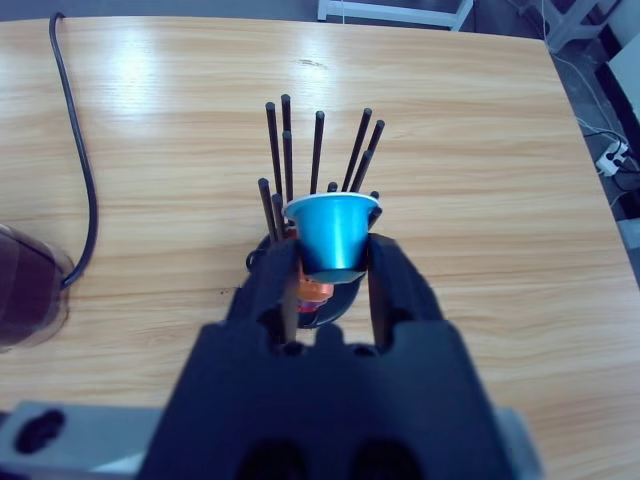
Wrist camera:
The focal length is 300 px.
Kindly provide the distance between the blue capsule at (331, 233) and the spot at (196, 33). Roughly is fine. Answer in a sentence.
The actual distance between the blue capsule at (331, 233) and the spot at (196, 33) is close to 43 centimetres.
Report the depth value at the spot at (31, 165). Roughly is fine. Tell me briefly.
The spot at (31, 165) is at a depth of 30 centimetres.
how far away is the blue capsule at (331, 233) from the camera in this shot
Roughly is fine. Answer in a sentence.
The blue capsule at (331, 233) is at a depth of 10 centimetres.
